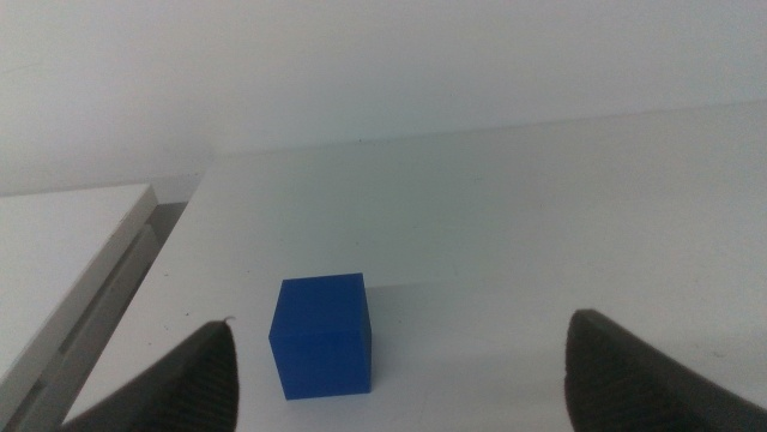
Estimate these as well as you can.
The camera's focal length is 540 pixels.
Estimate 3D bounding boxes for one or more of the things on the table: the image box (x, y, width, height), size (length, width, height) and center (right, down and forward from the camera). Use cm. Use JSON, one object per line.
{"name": "blue cube", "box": [268, 274, 104, 126], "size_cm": [5.2, 4.4, 5.4], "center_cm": [-3.2, 7.3, 31.7]}

